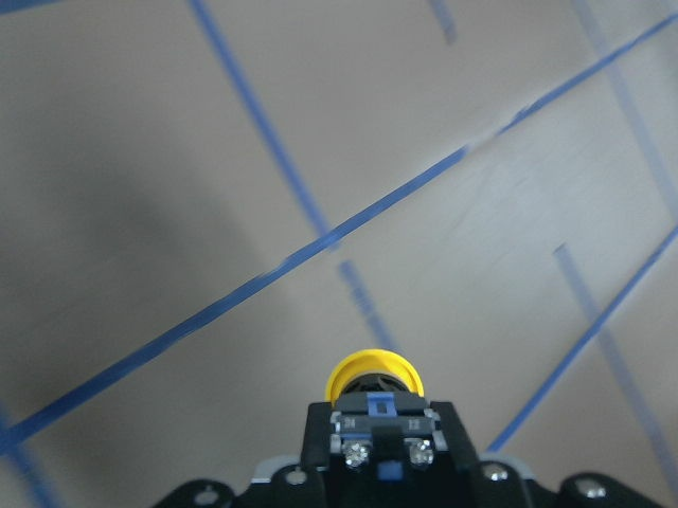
distance camera to the point at <233, 412>: 14.5 inches.
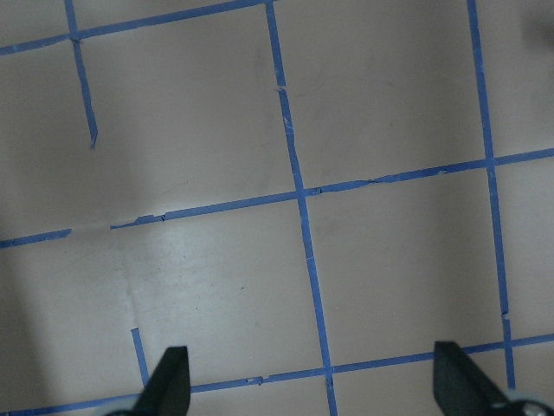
distance camera to the point at <479, 346>: 21.0 inches.
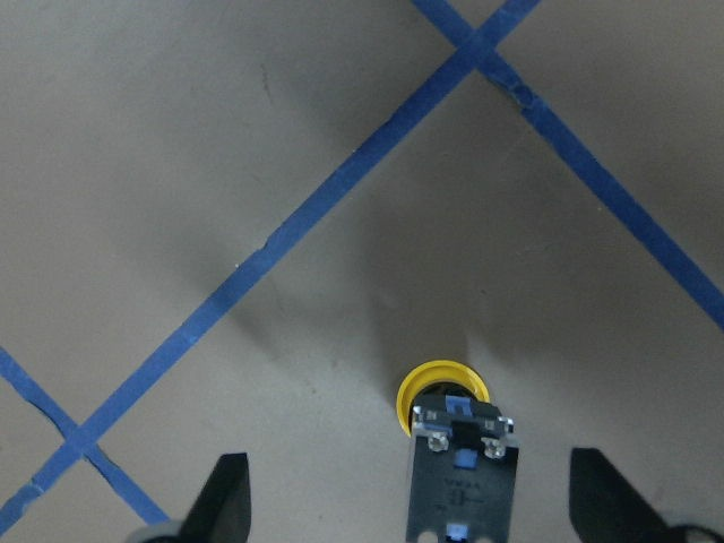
distance camera to the point at <74, 353>: 8.9 inches.
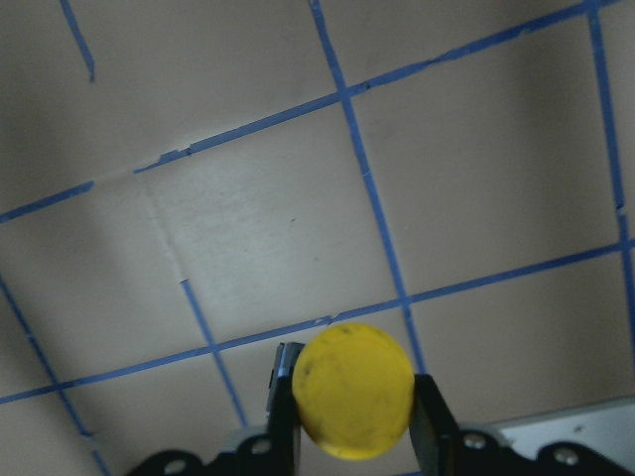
distance camera to the point at <67, 229>: 22.1 inches.
